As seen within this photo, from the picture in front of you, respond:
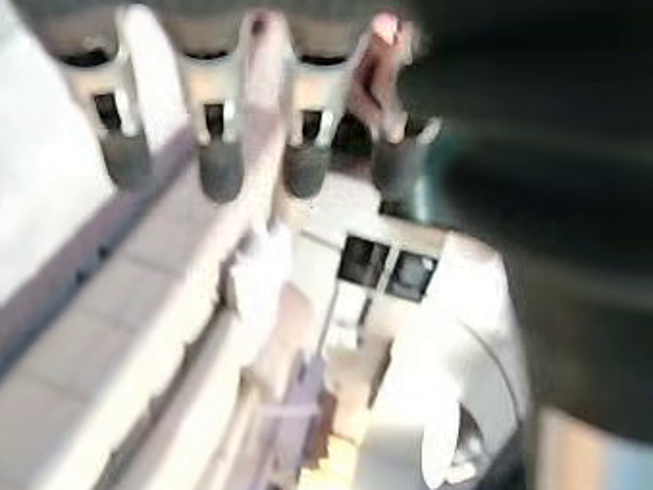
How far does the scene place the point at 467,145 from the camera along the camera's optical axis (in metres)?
0.098

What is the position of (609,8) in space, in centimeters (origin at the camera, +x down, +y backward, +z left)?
(-2.5, -7.3, -3.0)

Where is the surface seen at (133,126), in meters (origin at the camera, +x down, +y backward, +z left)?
(-0.026, -0.138, 0.044)

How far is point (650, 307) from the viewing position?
0.295 feet

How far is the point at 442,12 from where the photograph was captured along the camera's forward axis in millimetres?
85

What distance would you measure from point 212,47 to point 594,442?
3.89 inches

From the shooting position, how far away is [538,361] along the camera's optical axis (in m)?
0.114

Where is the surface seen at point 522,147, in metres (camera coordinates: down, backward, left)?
(-0.013, -0.090, -0.026)

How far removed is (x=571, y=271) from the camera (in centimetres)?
9.1

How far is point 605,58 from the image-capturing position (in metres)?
0.074

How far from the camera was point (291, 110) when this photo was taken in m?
0.143

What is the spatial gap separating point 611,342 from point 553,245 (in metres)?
0.020

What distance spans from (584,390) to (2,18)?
0.794 metres

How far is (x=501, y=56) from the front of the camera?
8.3 centimetres

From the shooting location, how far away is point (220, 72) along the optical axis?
4.52 inches

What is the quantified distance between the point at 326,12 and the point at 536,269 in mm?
49
